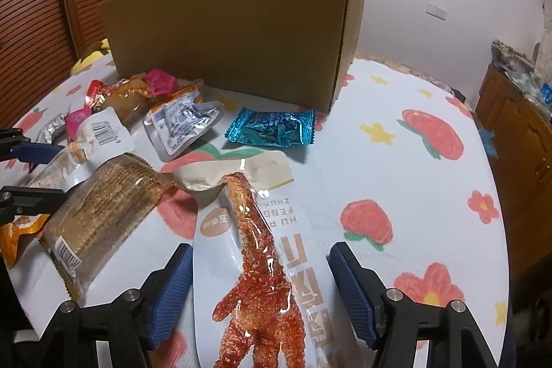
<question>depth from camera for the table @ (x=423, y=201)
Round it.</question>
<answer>0.14 m</answer>
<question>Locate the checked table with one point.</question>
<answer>no checked table visible</answer>
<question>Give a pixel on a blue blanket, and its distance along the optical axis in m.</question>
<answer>no blue blanket visible</answer>
